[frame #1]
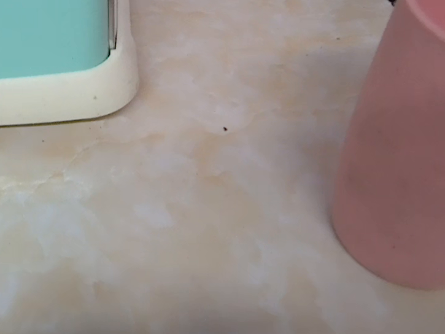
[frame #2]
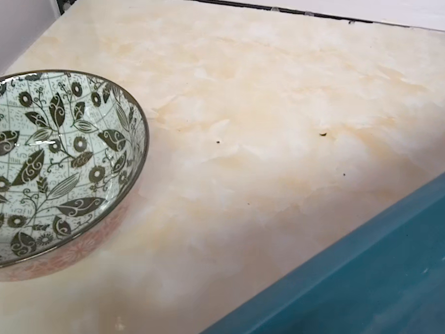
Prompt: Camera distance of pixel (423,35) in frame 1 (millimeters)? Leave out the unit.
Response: 150

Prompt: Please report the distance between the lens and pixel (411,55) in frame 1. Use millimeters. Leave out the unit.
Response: 155

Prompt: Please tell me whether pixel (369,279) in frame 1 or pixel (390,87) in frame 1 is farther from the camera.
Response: pixel (369,279) in frame 1

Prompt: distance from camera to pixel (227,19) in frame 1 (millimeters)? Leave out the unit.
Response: 354

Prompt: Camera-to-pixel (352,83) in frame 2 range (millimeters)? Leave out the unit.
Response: 300

